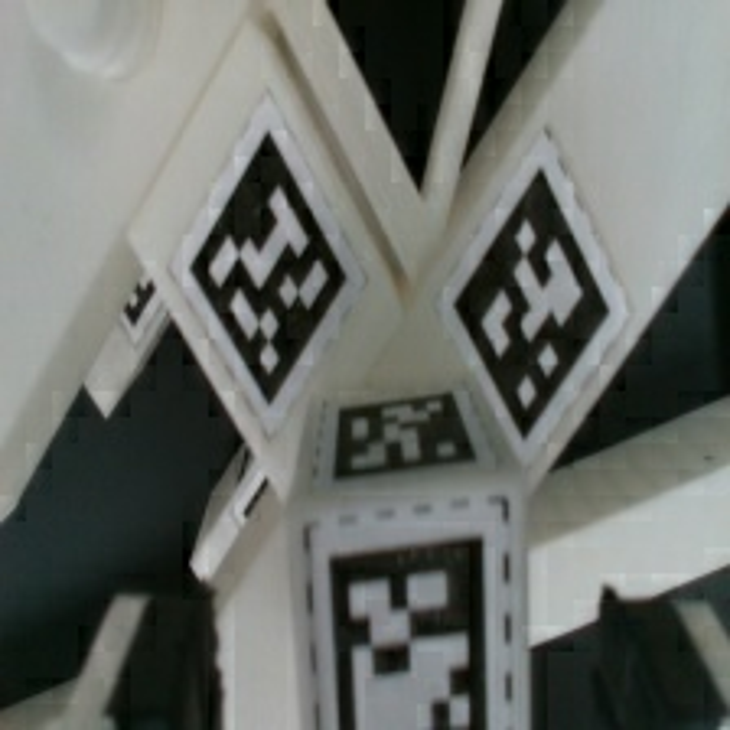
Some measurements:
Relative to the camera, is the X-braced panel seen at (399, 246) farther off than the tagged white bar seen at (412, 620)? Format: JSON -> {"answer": true}
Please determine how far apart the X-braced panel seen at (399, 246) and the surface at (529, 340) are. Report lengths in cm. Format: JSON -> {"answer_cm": 2.5}
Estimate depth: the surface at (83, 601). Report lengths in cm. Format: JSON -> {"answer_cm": 21.0}
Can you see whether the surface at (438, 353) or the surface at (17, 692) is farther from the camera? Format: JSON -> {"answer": "surface at (17, 692)"}
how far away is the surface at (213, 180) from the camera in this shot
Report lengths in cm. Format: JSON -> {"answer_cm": 8.9}
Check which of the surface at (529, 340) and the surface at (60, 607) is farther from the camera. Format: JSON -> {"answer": "surface at (60, 607)"}
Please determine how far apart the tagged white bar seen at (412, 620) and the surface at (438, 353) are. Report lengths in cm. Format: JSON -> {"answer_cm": 3.4}
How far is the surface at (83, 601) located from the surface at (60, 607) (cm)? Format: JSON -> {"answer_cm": 1.0}
